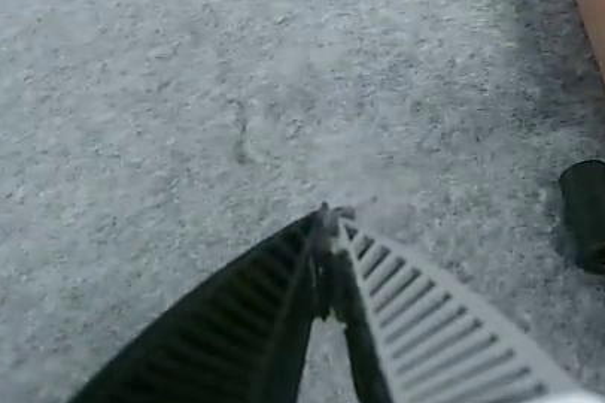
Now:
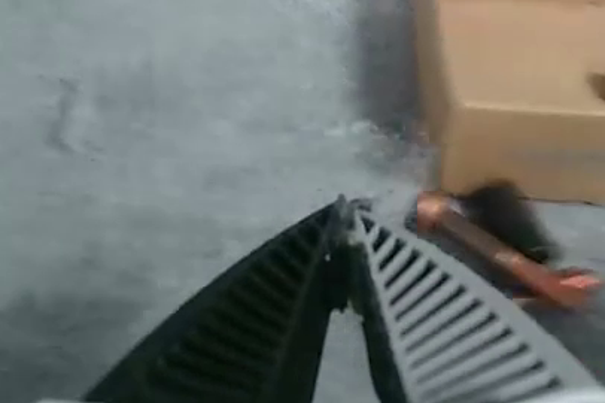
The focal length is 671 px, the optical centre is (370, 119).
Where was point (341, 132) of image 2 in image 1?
[510, 94]
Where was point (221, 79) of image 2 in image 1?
[377, 68]
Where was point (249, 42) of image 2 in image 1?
[398, 26]
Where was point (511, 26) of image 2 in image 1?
out of view
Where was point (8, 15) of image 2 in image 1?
[179, 51]
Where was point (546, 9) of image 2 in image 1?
out of view
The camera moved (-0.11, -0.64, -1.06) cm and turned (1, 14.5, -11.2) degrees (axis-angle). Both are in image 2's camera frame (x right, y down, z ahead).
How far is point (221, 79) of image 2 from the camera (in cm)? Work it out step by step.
Same point in image 1: (377, 68)
Lens distortion: small
With the camera's turn undone = (377, 68) rotated by (-1, -14.5, 11.2) degrees = (214, 64)
Disparity in y = 64 - 79 = -15 px
Pixels from centre = 64 - 119 = -55 px
Depth = (focal length * move down - pixels from centre * move ahead) / disparity = (671 * (-0.64) - (-55) * (-1.06)) / (-15) = (-429.44 - 58.3) / (-15) = -487.74 / (-15) = 32.5 cm
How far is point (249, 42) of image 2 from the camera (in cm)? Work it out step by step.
Same point in image 1: (398, 26)
Lens distortion: small
With the camera's turn undone = (398, 26) rotated by (-1, -14.5, 11.2) degrees = (244, 27)
Disparity in y = 27 - 42 = -15 px
Pixels from centre = 27 - 119 = -92 px
Depth = (focal length * move down - pixels from centre * move ahead) / disparity = (671 * (-0.64) - (-92) * (-1.06)) / (-15) = (-429.44 - 97.52) / (-15) = -526.96 / (-15) = 35.1 cm
